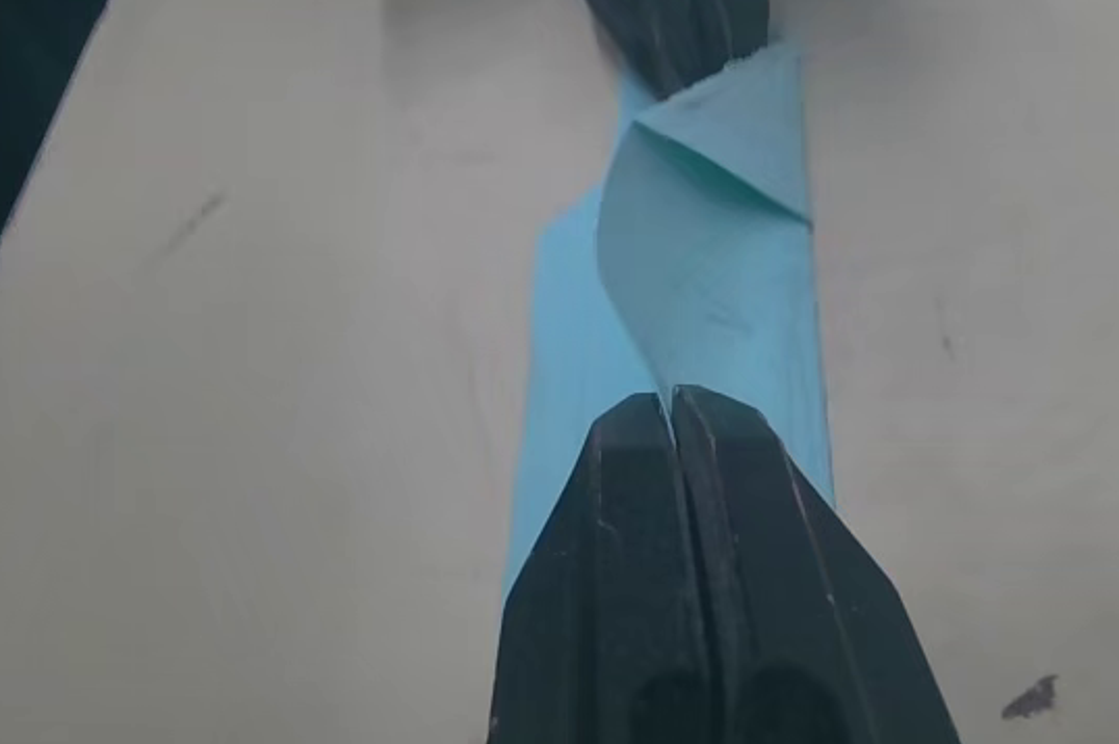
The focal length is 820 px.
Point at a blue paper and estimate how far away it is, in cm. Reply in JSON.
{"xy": [677, 271], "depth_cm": 12.3}
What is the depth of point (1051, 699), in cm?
9.1
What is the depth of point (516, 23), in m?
0.170
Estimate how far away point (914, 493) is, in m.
0.105
